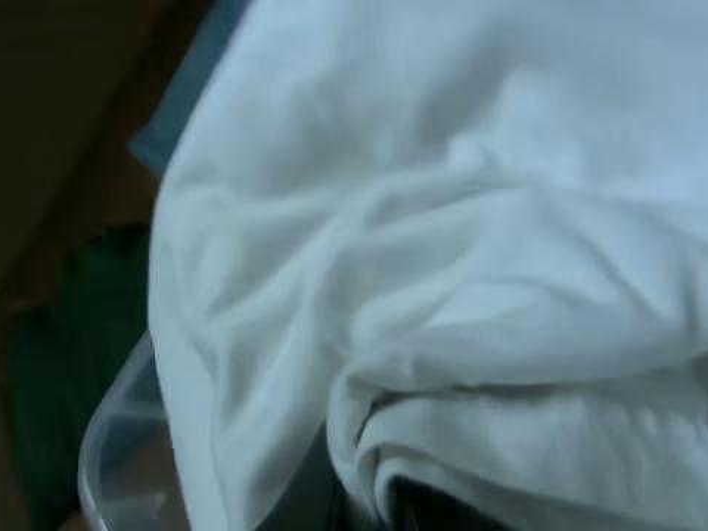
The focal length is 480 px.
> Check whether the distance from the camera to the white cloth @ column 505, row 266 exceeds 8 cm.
Yes
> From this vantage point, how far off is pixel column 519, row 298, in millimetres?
Approximately 98 mm
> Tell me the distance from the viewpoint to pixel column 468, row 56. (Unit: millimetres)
Approximately 132 mm
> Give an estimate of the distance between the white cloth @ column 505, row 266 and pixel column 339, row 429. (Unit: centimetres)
Approximately 5.2 cm
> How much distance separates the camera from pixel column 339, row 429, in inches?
Approximately 3.3 in
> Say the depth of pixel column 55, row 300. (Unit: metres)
Approximately 0.430 m
